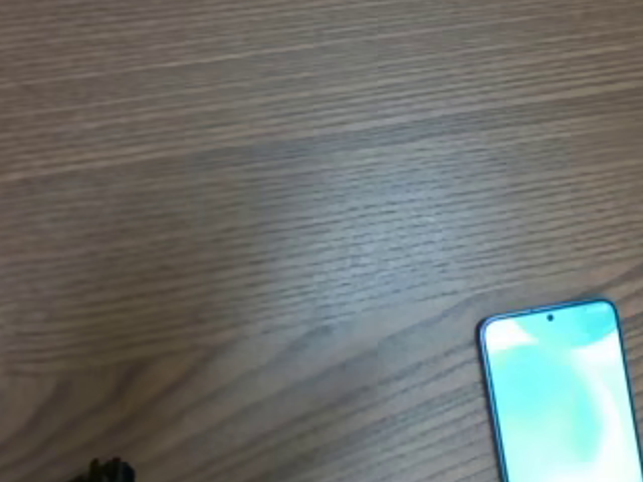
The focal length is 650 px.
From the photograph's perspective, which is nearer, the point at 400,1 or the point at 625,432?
the point at 625,432

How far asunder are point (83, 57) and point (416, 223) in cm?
16.8

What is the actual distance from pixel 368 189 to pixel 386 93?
4.9cm

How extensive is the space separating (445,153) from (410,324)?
0.283 feet

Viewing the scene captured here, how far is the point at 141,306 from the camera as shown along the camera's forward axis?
30.9 centimetres

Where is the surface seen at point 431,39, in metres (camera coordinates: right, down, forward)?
(0.056, -0.101, 0.329)

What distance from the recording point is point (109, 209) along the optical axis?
313mm

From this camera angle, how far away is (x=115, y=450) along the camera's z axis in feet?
0.991

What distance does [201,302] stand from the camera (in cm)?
31.1

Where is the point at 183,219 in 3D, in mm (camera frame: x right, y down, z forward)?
(-60, -9, 314)

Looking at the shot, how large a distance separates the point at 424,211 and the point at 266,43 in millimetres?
109

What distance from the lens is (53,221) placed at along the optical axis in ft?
1.024

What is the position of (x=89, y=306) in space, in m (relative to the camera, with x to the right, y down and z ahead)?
(-0.099, 0.029, 0.309)

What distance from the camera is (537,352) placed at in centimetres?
30.6

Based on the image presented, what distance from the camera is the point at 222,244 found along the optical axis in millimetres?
314

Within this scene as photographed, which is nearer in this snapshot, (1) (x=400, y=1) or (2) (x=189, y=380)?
(2) (x=189, y=380)

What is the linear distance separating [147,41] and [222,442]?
186 millimetres

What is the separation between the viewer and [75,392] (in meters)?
0.304

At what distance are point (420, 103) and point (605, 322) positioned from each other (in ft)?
0.472

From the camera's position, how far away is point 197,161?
1.042ft
